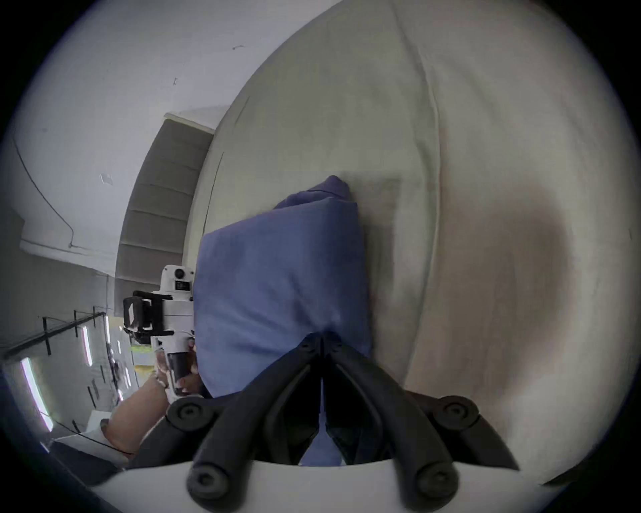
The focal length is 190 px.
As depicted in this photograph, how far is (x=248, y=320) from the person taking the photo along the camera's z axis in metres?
0.137

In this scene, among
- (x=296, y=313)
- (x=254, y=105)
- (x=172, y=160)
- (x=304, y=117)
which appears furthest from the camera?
(x=172, y=160)

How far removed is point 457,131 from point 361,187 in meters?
0.074

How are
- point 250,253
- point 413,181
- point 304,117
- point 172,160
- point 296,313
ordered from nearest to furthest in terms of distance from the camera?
point 413,181, point 296,313, point 250,253, point 304,117, point 172,160

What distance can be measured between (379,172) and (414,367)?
0.116 m

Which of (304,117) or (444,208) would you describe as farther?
(304,117)

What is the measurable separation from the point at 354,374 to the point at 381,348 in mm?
37

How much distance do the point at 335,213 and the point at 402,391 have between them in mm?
96

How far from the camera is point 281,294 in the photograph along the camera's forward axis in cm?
12.2

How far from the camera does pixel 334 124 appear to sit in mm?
146

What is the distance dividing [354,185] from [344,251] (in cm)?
4.9

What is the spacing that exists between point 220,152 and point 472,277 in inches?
26.67

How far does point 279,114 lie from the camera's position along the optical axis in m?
0.234

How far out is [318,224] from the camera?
0.362 ft

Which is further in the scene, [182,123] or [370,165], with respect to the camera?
[182,123]

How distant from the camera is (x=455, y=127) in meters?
0.076

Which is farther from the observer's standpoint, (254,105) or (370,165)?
(254,105)

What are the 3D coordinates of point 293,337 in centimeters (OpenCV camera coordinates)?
(-1.7, 5.2, 11.5)

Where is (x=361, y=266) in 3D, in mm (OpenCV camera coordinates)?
(25, 6, 111)

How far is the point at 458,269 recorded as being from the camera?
0.075m

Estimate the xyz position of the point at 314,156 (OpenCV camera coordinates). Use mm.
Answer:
(-5, -91, 157)

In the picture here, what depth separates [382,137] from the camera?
11.1 cm

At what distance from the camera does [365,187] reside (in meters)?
0.117
